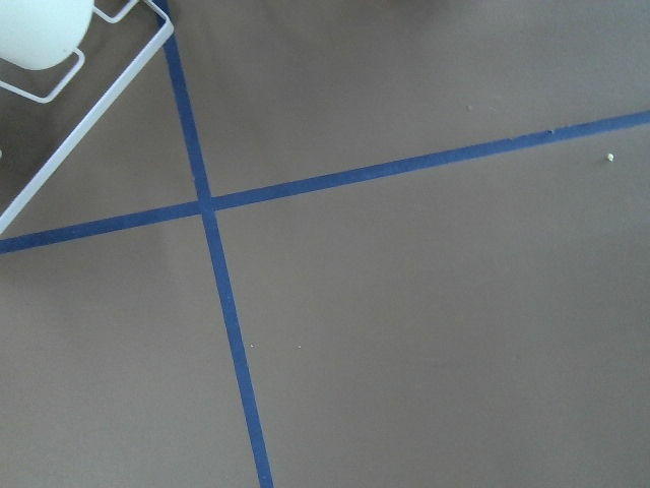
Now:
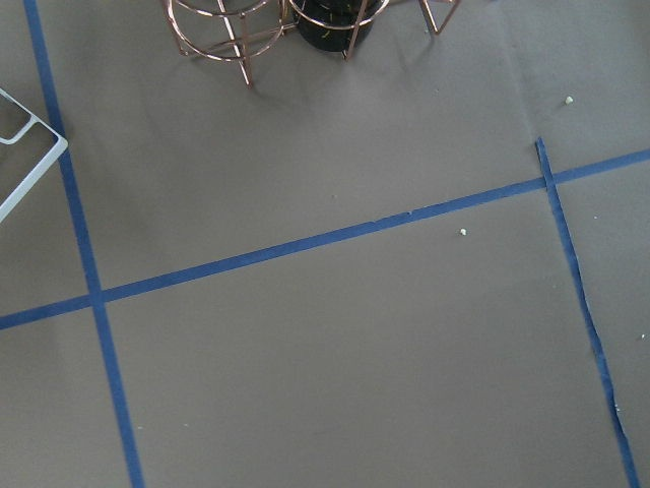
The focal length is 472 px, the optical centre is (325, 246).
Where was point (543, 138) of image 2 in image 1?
out of view
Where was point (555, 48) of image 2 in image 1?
out of view
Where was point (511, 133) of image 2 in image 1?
out of view
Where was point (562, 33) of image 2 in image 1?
out of view
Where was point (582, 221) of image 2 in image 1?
out of view
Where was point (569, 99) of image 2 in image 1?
out of view
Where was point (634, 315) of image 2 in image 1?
out of view
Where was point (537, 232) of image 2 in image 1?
out of view
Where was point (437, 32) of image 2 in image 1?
out of view
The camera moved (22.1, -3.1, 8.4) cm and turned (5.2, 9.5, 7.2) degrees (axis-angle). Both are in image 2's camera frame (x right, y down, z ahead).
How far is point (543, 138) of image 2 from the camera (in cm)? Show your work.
Match in image 1: out of view, so can't triangulate
Depth ≈ 41.2 cm
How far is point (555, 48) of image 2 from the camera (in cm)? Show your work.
Match in image 1: out of view, so can't triangulate
Depth ≈ 42.2 cm
